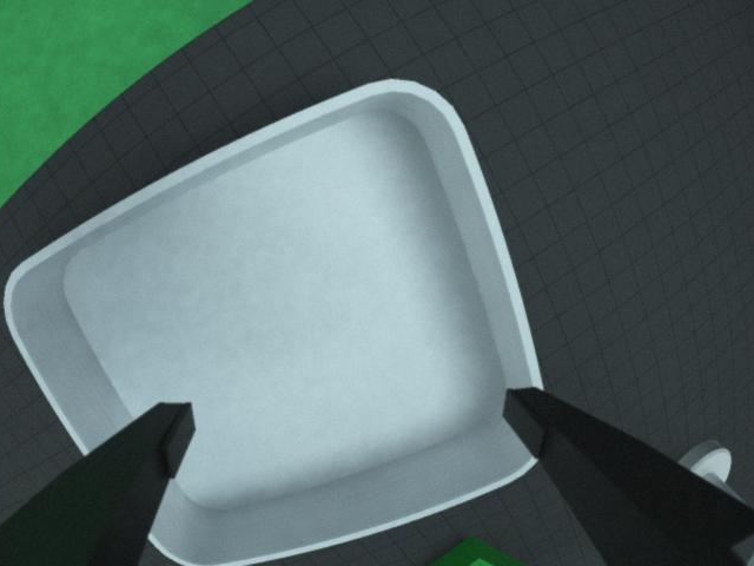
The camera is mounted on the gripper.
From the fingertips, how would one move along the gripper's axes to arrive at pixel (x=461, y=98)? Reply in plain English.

It's 2.8 inches to the right, 4.5 inches up and 5.0 inches forward.

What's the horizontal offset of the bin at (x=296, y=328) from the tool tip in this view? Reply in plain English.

About 0.8 inches to the left, I think.

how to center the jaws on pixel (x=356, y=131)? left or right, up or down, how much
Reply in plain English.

Adjust 0.5 inches to the right and 3.6 inches up.

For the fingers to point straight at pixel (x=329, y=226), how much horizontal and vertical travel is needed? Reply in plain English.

Roughly 0.1 inches to the left and 1.6 inches up.

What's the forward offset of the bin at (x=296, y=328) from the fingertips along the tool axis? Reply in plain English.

Something like 5.1 inches.

